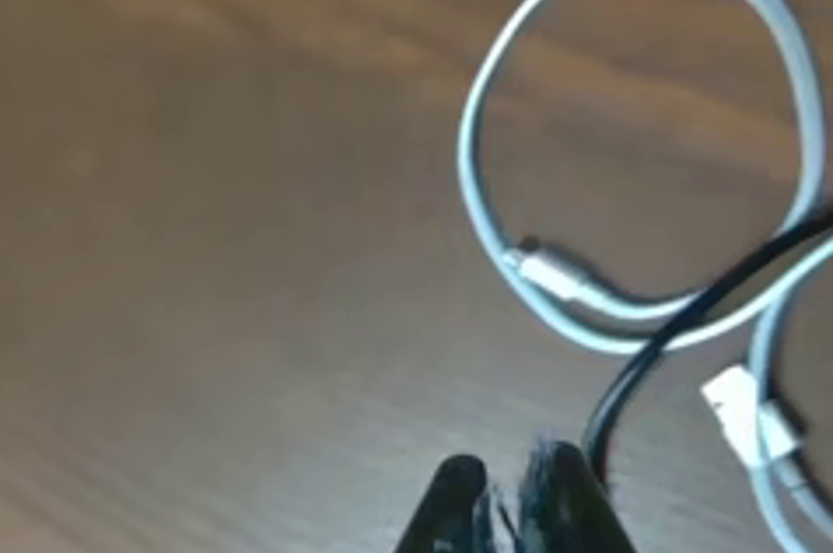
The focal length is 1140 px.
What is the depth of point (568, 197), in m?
0.328
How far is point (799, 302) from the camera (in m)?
0.301
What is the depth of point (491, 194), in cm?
33.7
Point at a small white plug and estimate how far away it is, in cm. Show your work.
Position in the image: (757, 428)
Opposite edges: (718, 379), (779, 460)
Span in the image = sqrt((779 - 718)**2 + (460 - 379)**2) = 101 px
Real span ~ 2.6 cm
Distance = focal length * real span / span in the image = 1140 * 2.6 / 101 = 29.3 cm
